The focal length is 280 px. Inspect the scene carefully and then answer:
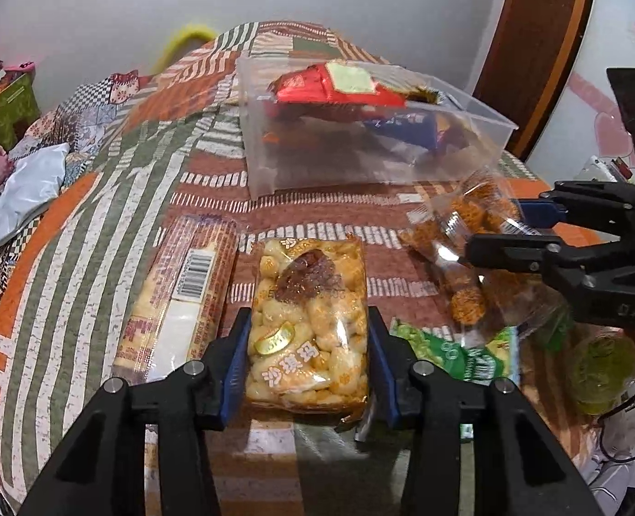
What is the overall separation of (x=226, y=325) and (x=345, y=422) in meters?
0.07

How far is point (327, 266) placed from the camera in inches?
4.63

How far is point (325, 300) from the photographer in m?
0.11

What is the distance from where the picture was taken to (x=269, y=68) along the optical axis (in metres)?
0.33

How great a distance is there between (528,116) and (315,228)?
213.5 cm

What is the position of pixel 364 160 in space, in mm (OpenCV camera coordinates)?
(35, -72, 198)

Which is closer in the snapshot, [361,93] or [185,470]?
[185,470]

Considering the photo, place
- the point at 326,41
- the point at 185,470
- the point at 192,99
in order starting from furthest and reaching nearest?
the point at 326,41
the point at 192,99
the point at 185,470

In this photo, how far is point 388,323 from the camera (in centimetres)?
14.0

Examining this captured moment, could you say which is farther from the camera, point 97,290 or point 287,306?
point 97,290

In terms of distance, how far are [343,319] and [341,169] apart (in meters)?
0.13

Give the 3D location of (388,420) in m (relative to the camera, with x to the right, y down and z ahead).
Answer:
(0.021, 0.047, 0.070)

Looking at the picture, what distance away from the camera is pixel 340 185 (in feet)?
0.70

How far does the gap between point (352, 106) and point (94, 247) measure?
199mm

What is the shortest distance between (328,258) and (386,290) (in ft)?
0.17

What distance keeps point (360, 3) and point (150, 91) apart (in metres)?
1.44

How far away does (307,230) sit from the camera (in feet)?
0.58

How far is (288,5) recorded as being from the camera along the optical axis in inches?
40.85

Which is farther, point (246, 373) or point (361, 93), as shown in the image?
point (361, 93)

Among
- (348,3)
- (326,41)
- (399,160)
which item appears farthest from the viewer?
(348,3)

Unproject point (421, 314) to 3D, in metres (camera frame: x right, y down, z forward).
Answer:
(0.057, 0.031, 0.145)

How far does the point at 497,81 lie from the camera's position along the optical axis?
152.6cm

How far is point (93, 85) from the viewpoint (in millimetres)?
581
